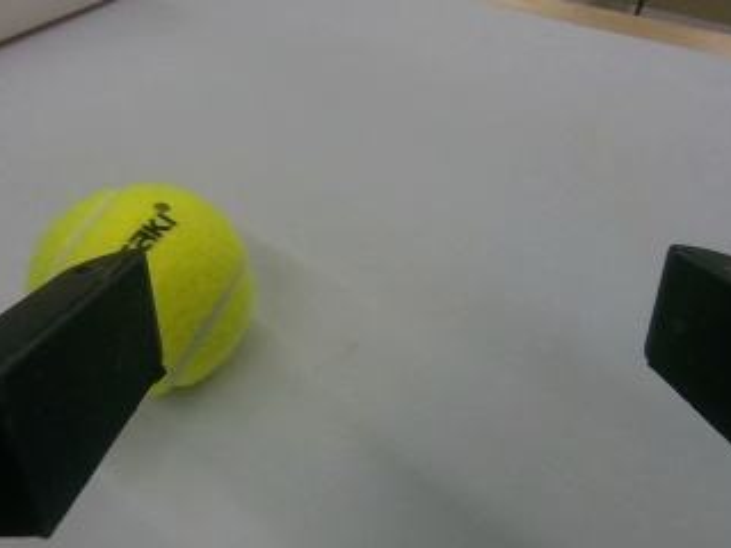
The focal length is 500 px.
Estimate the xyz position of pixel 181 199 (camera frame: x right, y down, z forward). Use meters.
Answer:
(-0.056, -0.022, 0.150)

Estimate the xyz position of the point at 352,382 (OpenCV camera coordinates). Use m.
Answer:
(-0.005, 0.039, 0.177)

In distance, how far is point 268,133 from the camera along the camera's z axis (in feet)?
0.926

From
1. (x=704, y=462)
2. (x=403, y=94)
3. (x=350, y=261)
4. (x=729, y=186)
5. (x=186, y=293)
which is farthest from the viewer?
(x=403, y=94)

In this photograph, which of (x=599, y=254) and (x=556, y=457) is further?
(x=599, y=254)

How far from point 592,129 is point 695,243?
3.71 inches

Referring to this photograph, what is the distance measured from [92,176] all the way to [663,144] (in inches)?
12.15

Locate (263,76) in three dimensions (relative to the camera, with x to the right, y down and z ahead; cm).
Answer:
(-6.7, -13.1, 32.7)

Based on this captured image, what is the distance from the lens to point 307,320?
0.642 ft

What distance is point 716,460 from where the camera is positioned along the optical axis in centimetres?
15.9

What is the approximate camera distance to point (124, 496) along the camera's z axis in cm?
15.1

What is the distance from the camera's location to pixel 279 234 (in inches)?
8.96

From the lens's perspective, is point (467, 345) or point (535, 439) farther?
point (467, 345)

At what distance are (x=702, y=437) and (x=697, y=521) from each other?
2.9 centimetres

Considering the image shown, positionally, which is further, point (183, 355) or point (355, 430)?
point (355, 430)

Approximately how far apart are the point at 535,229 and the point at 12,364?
21.2 centimetres

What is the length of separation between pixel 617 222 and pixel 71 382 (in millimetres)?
233

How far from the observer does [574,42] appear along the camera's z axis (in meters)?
0.357

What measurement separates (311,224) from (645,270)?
0.148m

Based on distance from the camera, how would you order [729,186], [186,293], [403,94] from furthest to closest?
[403,94], [729,186], [186,293]

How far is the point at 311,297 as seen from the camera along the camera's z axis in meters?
0.203

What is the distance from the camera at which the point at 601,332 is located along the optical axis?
19.2 cm

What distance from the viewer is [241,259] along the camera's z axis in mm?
158
